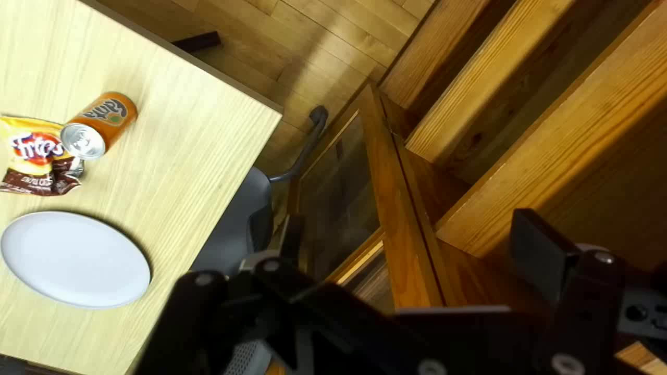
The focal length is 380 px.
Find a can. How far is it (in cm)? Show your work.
Pixel: (91, 132)
Edges: (68, 151), (131, 101)
Apparent size = √((131 - 68)² + (151 - 101)²) = 80 px
Actual size ≈ 11.2 cm
Depth = focal length · actual size / apparent size = 380 · 11.2 / 80 = 53.2 cm
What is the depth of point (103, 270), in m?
0.760
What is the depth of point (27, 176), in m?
0.608
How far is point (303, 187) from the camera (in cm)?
125.7
